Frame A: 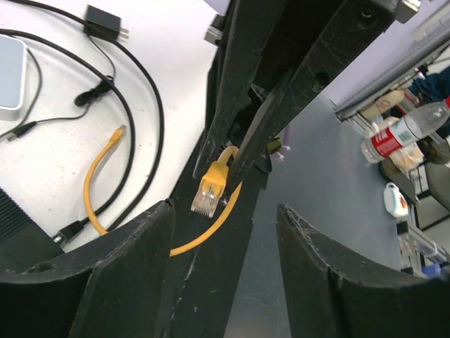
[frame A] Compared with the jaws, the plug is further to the left in the image.
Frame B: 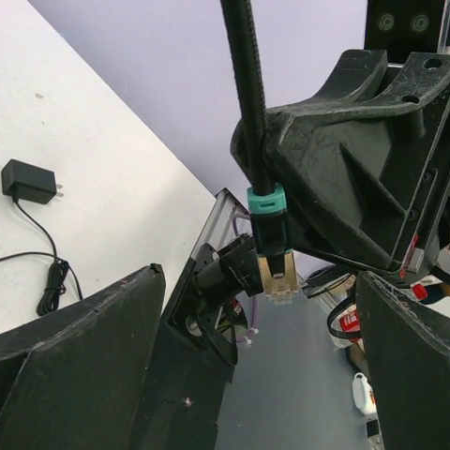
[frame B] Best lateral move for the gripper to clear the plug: right.
